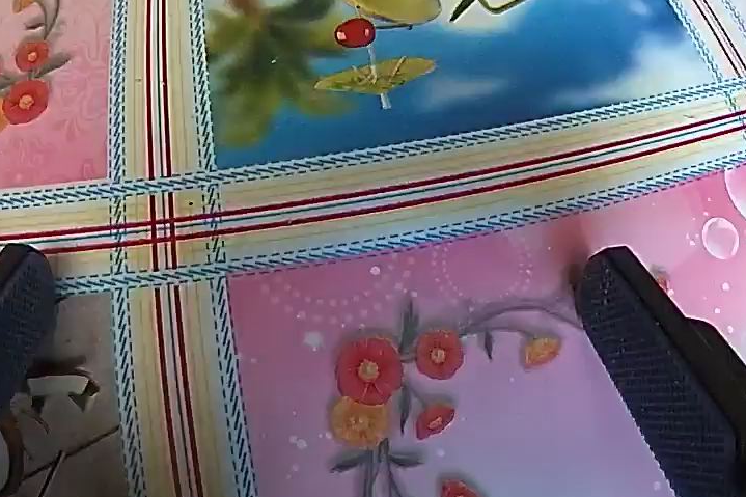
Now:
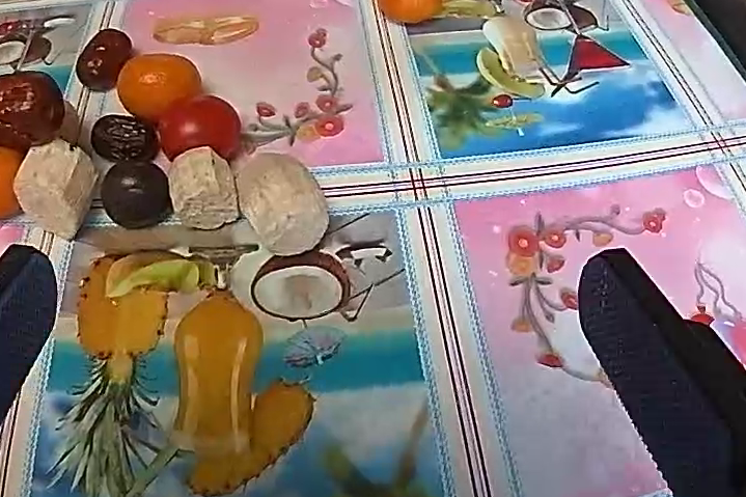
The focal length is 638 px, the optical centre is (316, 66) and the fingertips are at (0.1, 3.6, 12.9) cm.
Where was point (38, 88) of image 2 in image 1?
out of view
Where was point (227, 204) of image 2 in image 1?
out of view
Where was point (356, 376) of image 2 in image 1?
out of view
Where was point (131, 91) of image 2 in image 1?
out of view
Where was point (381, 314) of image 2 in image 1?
out of view
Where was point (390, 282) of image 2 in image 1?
[94, 452]
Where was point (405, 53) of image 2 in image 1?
out of view
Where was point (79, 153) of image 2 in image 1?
out of view
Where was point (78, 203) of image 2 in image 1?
out of view
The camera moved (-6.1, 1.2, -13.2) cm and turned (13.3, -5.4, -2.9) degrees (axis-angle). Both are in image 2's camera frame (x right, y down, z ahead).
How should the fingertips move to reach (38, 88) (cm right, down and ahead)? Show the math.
Same point in image 1: out of view, so can't triangulate
Depth ≈ 21.6 cm
Right of the camera ≈ -10.1 cm
Down from the camera ≈ 0.8 cm
Offset = (right, down, depth) − fingertips = (-10.1, 0.8, 21.6) − (0.1, 3.6, 12.9) = (-10.2, -2.8, 8.7) cm
Would the fingertips close on that exact spot? no
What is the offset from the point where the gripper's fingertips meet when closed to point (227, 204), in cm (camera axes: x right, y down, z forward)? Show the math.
Same point in image 1: out of view, so can't triangulate
Depth ≈ 22.2 cm
Right of the camera = (x − centre x) × depth / focal length = (227 − 316) × 22.2 / 638 = -3.1 cm
Down from the camera = (y − centre y) × depth / focal length = (204 − 66) × 22.2 / 638 = 4.8 cm
Offset = (right, down, depth) − fingertips = (-3.1, 4.8, 22.2) − (0.1, 3.6, 12.9) = (-3.2, 1.2, 9.3) cm
Would the fingertips close on that exact spot? no
